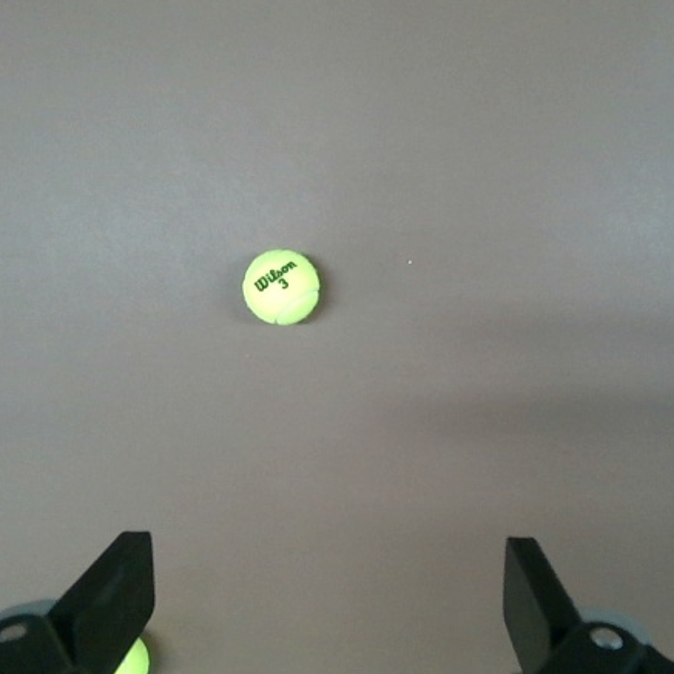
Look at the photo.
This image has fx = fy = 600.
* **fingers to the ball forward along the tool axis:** 0.363m
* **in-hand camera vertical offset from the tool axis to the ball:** up 0.080m
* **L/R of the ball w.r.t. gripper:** left
